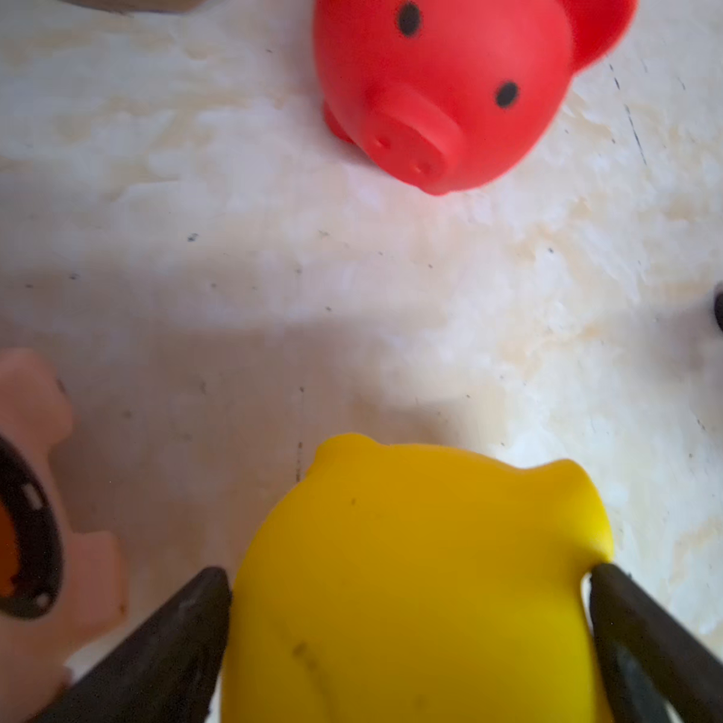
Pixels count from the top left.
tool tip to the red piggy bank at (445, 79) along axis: 8.9 cm
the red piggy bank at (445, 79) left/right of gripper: Right
